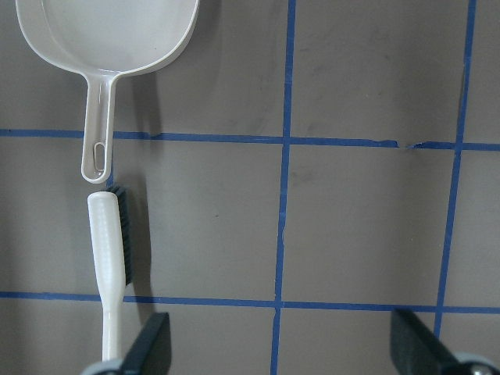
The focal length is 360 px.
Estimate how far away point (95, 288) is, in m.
0.528
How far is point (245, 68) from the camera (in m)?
0.480
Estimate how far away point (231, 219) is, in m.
0.512
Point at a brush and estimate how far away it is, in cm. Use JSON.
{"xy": [108, 214], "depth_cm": 46.1}
